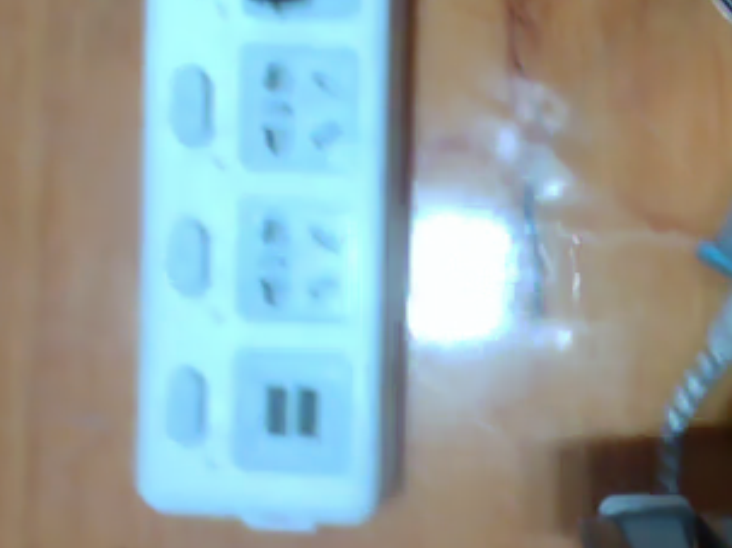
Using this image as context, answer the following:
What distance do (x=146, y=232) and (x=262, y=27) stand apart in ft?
0.219

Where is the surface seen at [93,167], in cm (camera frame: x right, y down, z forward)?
(-8.6, -3.3, 35.7)

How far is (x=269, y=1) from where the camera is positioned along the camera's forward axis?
30.8 cm

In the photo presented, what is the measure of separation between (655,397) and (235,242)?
0.436 ft

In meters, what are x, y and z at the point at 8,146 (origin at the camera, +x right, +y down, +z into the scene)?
(-0.113, -0.041, 0.363)

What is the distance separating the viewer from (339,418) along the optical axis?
31.0 cm

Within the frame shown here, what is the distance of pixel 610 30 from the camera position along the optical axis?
1.063 ft

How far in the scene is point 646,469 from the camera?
324mm

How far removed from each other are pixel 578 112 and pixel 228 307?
0.119 m

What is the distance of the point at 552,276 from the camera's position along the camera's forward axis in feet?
1.078

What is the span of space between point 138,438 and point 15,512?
69 millimetres

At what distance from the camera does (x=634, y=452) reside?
0.325 meters

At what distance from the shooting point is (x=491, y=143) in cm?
33.1

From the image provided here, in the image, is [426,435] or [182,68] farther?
[426,435]

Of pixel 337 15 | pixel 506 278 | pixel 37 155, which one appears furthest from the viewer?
pixel 37 155

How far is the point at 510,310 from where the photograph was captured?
331mm

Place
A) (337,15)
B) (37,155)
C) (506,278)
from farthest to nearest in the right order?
(37,155) > (506,278) > (337,15)

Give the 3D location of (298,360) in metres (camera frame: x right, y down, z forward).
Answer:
(-0.019, 0.025, 0.312)

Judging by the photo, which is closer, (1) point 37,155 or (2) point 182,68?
(2) point 182,68

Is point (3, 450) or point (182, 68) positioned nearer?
point (182, 68)

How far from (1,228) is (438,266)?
14.1cm

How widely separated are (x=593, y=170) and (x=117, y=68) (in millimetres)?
153

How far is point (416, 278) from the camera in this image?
0.337 m
